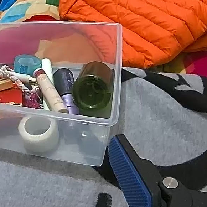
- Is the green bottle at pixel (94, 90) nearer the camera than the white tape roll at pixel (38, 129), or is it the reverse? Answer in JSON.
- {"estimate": "white tape roll"}
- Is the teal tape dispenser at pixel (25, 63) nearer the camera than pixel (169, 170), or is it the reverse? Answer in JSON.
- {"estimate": "pixel (169, 170)"}
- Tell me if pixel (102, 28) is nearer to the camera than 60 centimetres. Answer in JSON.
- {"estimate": true}
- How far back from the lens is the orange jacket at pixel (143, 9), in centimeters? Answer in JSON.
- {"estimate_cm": 48.5}
